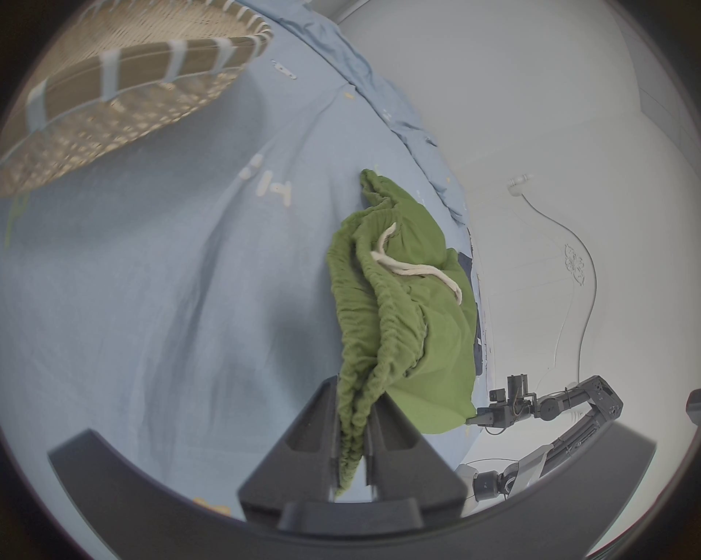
<question>Is pixel 501,351 located more distant from the camera compared to pixel 290,373? Format: JSON</question>
<answer>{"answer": true}</answer>
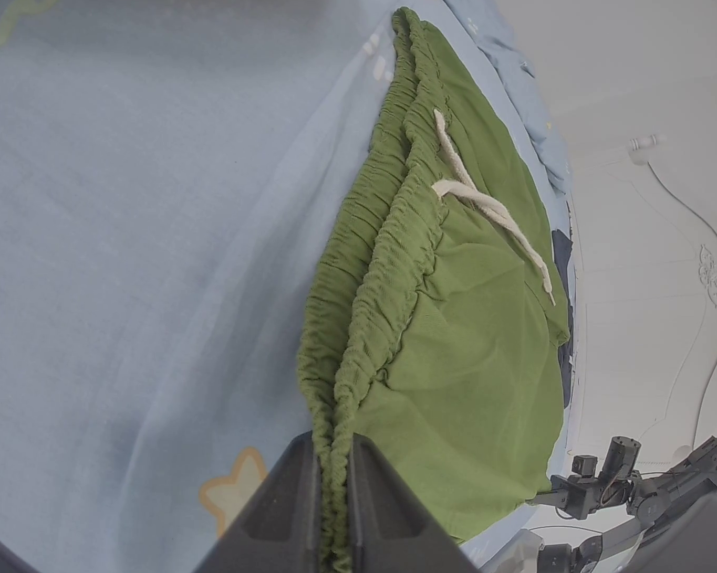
<question>Is pixel 467,128 located more distant from the camera compared to pixel 408,350? Format: JSON</question>
<answer>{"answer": true}</answer>
